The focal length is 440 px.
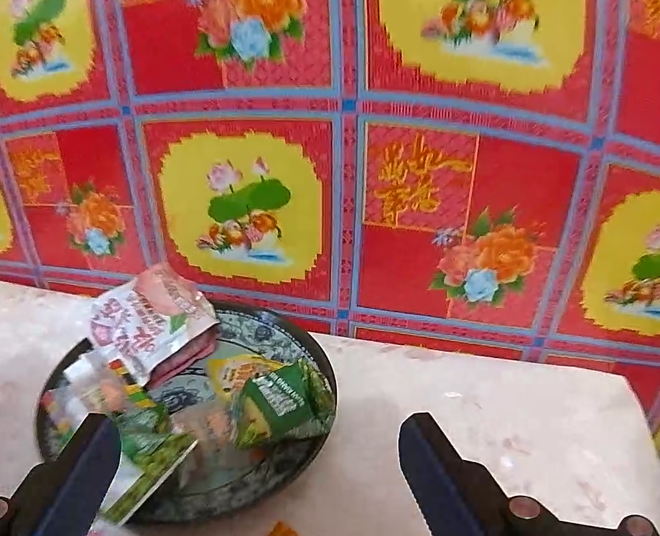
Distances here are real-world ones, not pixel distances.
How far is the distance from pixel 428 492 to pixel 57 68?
0.330m

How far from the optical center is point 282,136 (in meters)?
0.257

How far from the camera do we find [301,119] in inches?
9.80

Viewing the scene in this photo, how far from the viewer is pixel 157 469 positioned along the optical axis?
0.544 ft

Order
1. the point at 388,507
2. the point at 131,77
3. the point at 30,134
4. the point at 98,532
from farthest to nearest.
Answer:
the point at 30,134, the point at 131,77, the point at 388,507, the point at 98,532

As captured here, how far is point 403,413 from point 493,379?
0.069 m

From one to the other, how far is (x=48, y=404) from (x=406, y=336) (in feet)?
0.797

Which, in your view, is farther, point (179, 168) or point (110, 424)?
point (179, 168)

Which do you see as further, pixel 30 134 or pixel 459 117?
pixel 30 134

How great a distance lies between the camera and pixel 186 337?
9.82 inches

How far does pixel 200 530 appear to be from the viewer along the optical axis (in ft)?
0.581

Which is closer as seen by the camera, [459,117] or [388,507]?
[388,507]

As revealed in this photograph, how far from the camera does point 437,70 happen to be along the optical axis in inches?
8.62

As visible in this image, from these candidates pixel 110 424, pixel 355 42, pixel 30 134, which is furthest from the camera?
pixel 30 134

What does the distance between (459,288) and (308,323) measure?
4.49 inches

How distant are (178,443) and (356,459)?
3.77 inches

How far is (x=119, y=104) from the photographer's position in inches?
10.21

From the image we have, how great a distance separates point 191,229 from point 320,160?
110mm

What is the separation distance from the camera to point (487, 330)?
0.299m

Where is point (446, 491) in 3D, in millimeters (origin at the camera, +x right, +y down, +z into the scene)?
(27, 47, 85)

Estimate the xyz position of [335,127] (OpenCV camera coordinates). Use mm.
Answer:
(5, -82, 248)

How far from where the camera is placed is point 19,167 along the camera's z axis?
0.986 feet

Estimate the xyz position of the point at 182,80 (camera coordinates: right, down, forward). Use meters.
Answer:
(-0.087, -0.118, 0.246)
